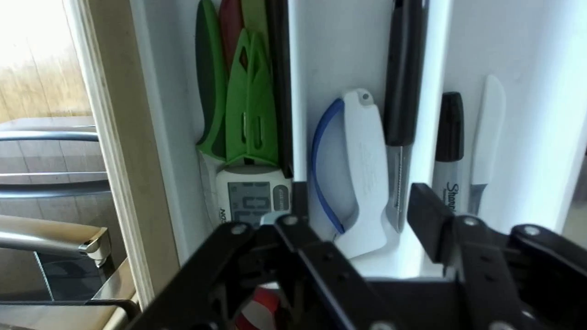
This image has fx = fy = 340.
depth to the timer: 27.7 cm.
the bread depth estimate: Can't see any bread.
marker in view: True.
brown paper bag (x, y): Not found.
